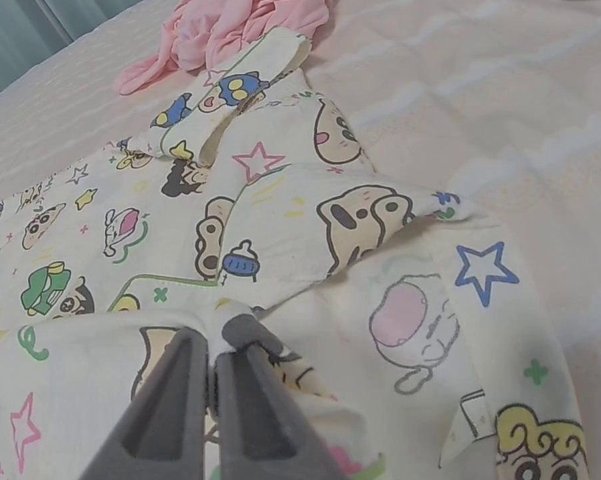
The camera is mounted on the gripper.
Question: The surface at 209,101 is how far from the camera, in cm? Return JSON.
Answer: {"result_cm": 24.2}

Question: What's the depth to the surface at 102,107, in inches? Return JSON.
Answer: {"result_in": 16.0}

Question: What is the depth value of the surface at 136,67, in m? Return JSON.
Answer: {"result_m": 0.383}

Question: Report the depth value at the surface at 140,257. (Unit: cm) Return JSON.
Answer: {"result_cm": 20.0}

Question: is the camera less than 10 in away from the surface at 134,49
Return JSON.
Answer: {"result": false}

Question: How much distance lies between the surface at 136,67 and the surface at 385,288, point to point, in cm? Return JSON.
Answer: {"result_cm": 42.1}

